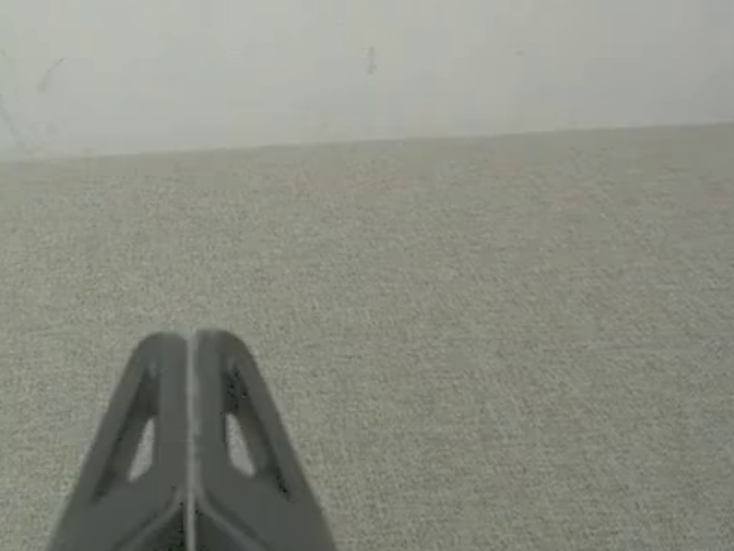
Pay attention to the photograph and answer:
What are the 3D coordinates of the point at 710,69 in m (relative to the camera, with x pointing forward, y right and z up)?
(0.712, 0.251, 0.153)

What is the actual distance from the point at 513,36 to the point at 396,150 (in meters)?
0.21

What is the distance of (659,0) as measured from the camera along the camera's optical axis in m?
0.67

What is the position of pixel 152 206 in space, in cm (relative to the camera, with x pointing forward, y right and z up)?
(43.8, -10.4, 3.4)

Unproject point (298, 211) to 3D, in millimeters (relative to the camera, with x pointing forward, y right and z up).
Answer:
(433, -32, 30)

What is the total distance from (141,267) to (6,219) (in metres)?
0.09

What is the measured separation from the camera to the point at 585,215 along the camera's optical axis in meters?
0.44

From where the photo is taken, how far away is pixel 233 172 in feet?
1.55

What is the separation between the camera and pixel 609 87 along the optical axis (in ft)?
2.31

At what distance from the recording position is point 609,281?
0.39m

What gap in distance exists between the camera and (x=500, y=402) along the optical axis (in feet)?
1.05

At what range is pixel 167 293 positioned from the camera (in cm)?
36.6

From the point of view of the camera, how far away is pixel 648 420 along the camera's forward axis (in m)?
0.32

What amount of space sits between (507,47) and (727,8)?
0.16m

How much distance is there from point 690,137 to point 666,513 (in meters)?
0.30

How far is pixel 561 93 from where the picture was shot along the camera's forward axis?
0.70 meters

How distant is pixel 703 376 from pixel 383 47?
38.1cm

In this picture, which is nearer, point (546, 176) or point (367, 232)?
point (367, 232)

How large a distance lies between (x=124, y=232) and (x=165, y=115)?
0.835 feet
